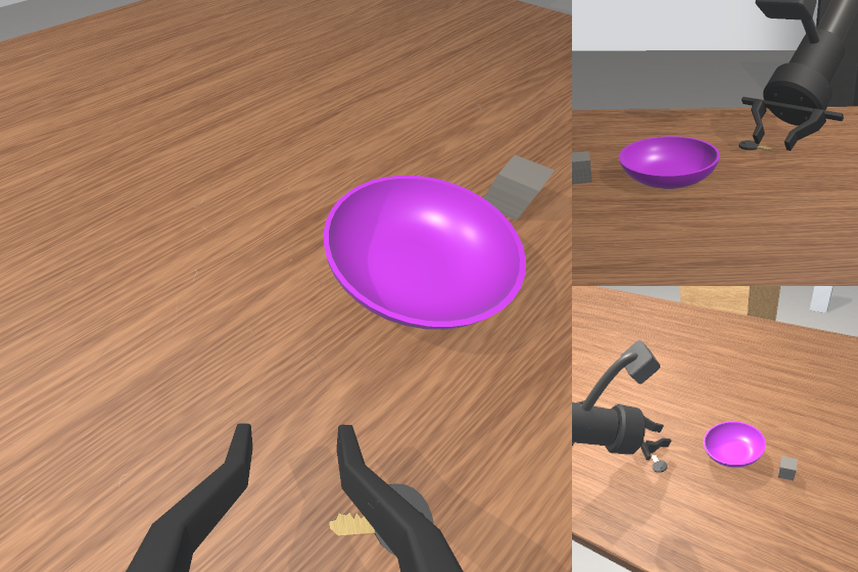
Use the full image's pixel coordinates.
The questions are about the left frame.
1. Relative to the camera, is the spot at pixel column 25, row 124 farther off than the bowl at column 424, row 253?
Yes
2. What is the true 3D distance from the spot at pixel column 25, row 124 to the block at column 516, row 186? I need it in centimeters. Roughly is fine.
44
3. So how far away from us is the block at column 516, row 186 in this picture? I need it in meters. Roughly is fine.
0.21
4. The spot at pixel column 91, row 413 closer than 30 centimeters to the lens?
Yes
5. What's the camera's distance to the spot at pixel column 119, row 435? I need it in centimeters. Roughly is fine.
16
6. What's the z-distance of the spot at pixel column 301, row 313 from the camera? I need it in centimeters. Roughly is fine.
19
